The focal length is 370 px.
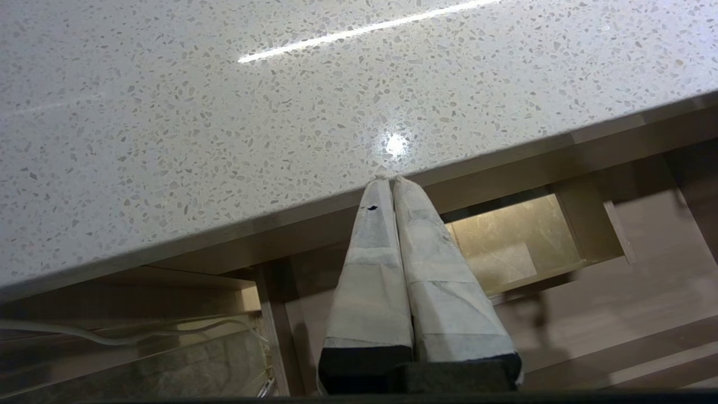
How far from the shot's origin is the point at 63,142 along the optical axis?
0.236 meters

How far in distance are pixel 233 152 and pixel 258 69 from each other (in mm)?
61

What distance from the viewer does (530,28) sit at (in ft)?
0.789

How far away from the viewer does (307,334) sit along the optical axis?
0.744 m

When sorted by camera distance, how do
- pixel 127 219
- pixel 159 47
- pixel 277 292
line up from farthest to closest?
pixel 277 292, pixel 159 47, pixel 127 219

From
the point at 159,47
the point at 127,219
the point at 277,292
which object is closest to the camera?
the point at 127,219

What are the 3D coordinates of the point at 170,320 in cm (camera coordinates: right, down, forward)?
(-26.6, 15.8, 51.1)

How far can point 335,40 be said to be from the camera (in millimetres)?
243

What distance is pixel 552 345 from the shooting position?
74.6 centimetres

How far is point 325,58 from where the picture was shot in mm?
239

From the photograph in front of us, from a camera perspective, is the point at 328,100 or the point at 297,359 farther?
the point at 297,359

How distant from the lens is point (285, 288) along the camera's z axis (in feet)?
2.495

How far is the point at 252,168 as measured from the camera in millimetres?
219

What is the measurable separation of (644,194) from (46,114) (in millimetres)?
1032

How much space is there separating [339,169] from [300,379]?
2.058ft

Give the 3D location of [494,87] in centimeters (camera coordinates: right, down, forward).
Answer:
(8.7, -7.7, 22.9)

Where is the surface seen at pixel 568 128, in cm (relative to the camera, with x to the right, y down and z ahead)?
(13.0, -5.0, 22.1)

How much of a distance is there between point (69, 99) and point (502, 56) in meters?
0.291

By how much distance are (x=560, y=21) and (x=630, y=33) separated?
46 mm

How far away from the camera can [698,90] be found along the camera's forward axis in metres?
0.226

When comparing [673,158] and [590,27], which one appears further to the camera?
[673,158]

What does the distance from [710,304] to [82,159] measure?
43.01 inches

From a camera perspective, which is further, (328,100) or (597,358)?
(597,358)
